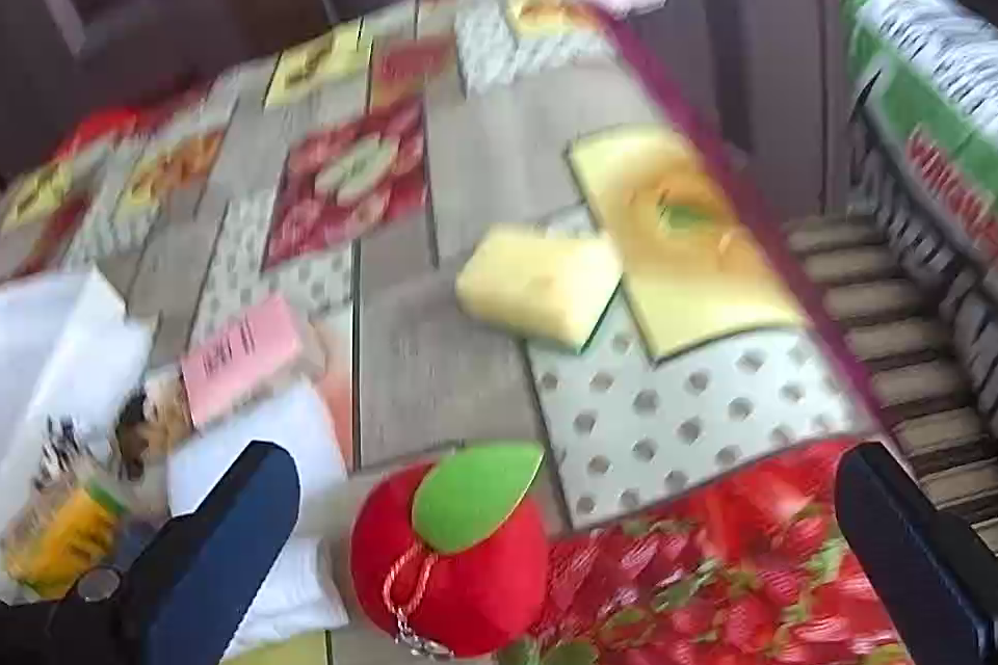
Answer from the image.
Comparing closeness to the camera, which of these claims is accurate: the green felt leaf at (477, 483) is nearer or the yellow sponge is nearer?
The green felt leaf is nearer.
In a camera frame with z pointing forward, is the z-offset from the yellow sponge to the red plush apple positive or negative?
Negative.
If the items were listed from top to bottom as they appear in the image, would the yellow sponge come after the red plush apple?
No.
